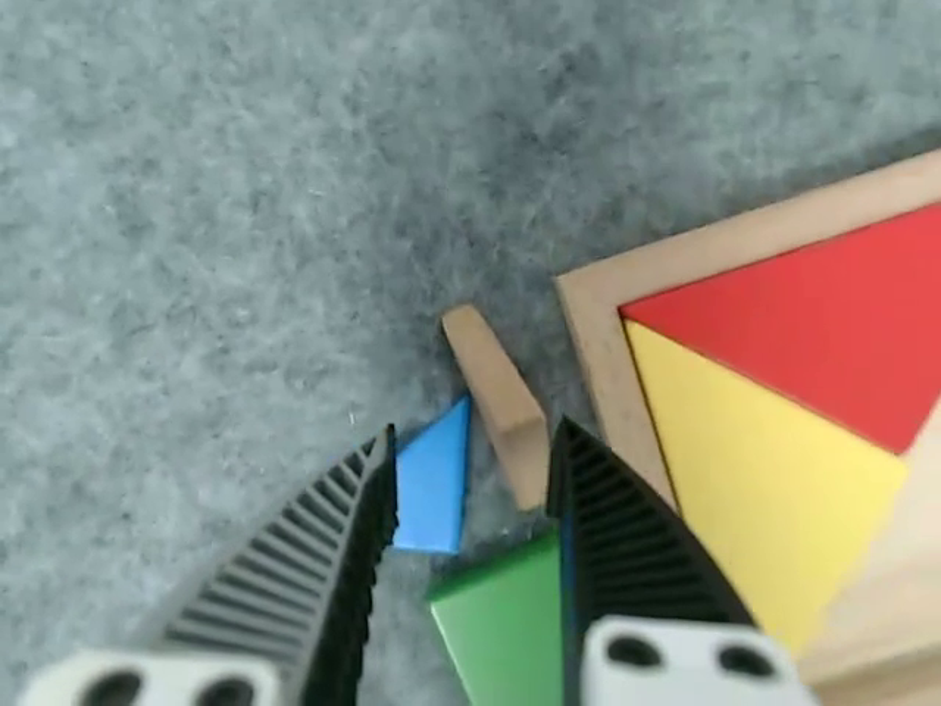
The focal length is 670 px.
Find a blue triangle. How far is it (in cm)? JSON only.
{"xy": [434, 480], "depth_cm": 13.5}
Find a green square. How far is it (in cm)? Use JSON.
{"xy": [509, 627], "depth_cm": 13.8}
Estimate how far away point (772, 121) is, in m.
0.132
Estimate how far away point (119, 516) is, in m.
0.144
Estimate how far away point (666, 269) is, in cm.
12.8
